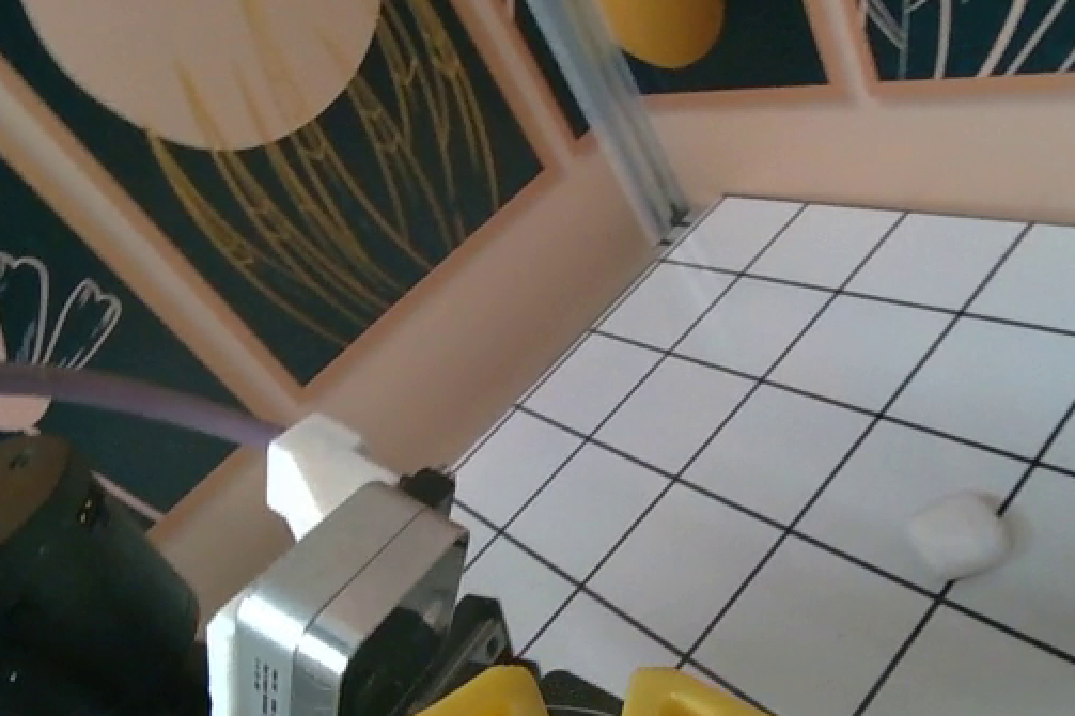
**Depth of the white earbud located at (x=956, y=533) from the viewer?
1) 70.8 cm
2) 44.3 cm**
2

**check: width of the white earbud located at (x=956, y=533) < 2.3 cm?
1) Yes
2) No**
2

